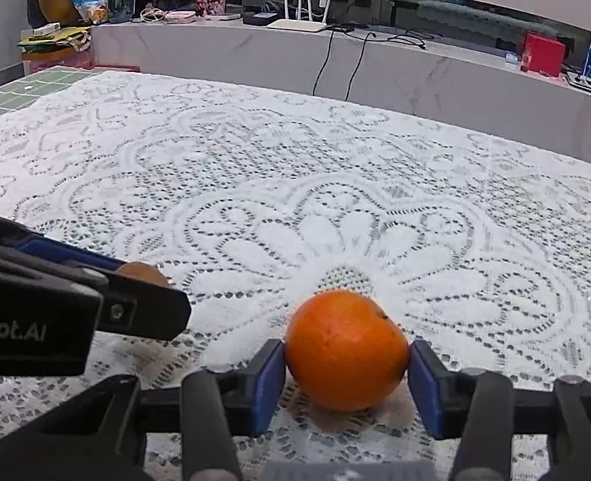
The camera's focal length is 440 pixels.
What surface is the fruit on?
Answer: It is on a table covered with a white lace-patterned cloth.
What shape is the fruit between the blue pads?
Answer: Round, like a ball
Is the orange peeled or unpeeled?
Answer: Unpeeled and whole
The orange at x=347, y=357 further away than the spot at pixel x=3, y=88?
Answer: no
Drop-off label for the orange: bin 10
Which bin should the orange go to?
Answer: The orange should go to bin 10.
